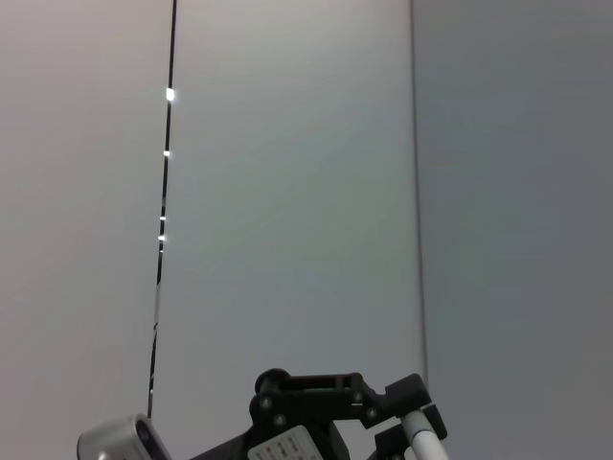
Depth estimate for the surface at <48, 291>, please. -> roughly 65 cm
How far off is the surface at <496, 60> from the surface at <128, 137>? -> roughly 45 cm
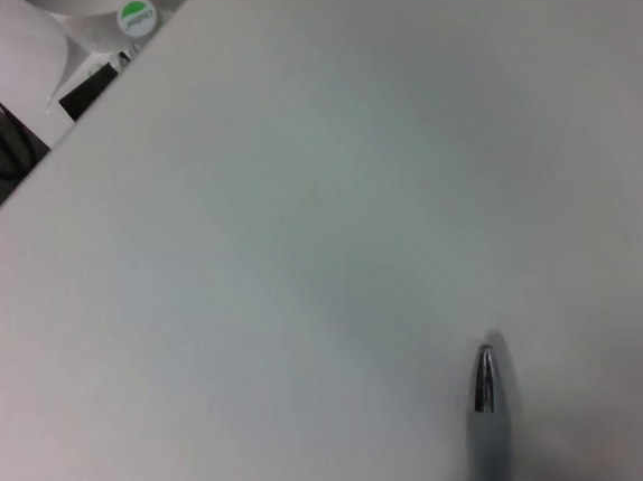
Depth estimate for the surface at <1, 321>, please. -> roughly 19 cm
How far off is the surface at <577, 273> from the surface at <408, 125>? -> roughly 6 cm
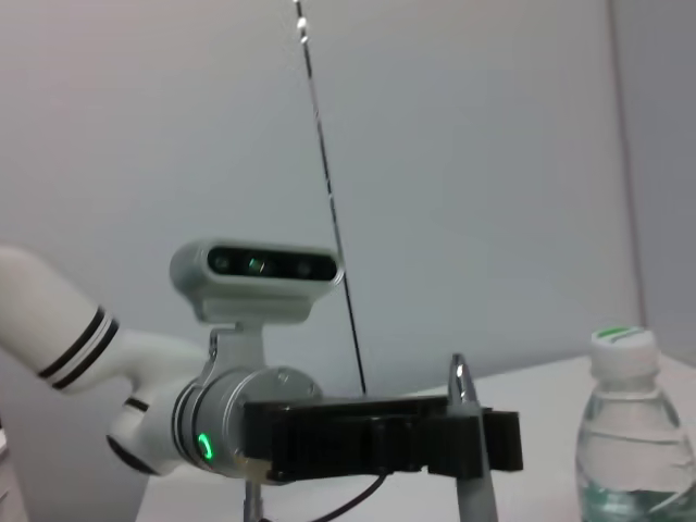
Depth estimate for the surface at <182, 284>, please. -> roughly 35 cm
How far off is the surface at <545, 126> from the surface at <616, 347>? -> roughly 50 cm
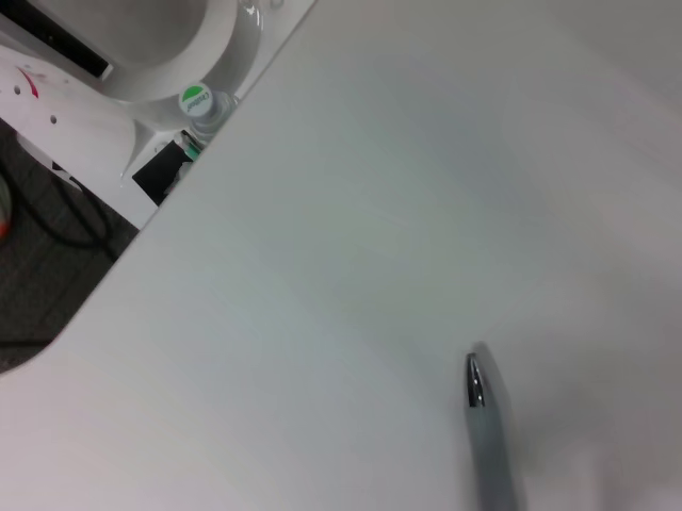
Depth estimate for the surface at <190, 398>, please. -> roughly 22 cm
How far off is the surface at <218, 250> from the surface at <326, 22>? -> roughly 9 cm
